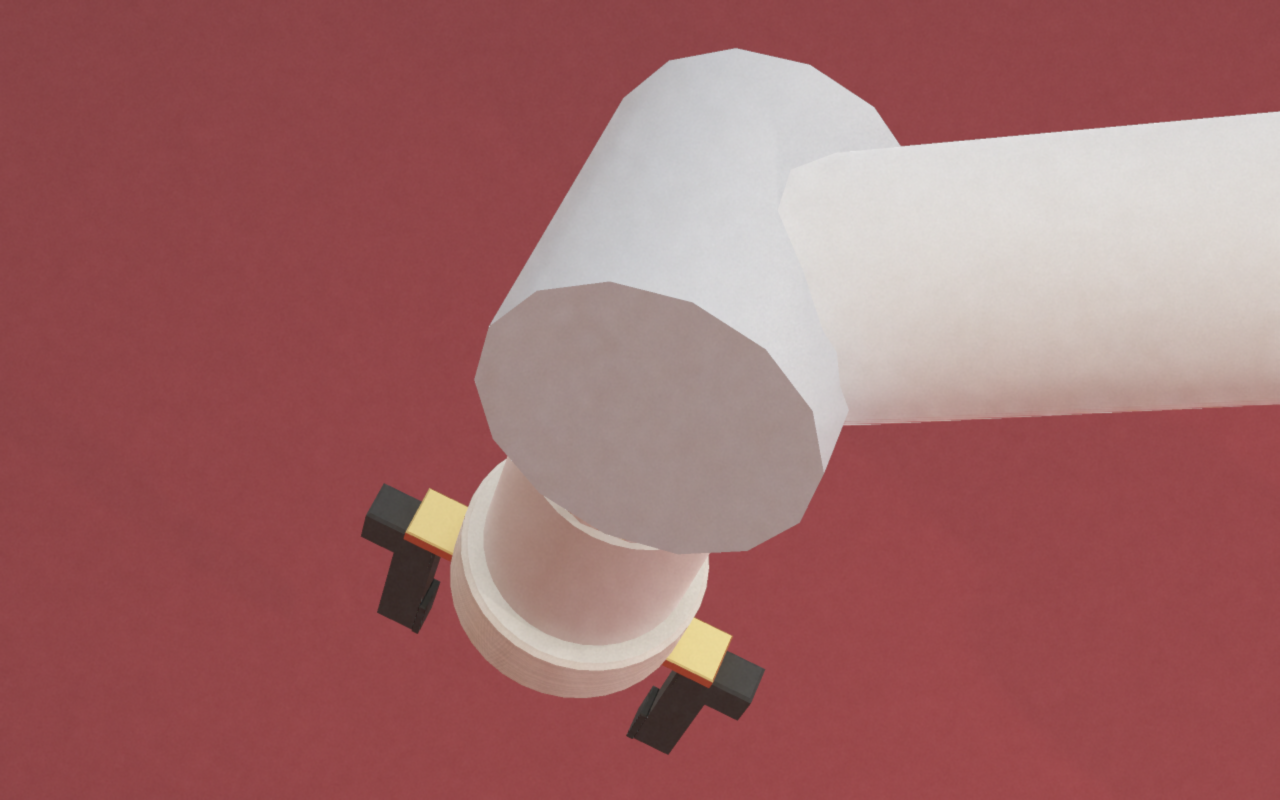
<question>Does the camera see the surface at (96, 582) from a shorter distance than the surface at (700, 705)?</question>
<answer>no</answer>
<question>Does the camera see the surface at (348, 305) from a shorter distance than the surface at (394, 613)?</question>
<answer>no</answer>
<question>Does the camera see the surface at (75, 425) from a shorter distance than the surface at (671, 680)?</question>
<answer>no</answer>
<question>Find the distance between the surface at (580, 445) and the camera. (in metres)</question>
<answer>approximately 0.460 m</answer>
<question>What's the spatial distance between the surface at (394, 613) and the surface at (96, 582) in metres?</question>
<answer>approximately 0.217 m</answer>
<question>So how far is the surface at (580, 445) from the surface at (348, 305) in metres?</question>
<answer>approximately 0.523 m</answer>
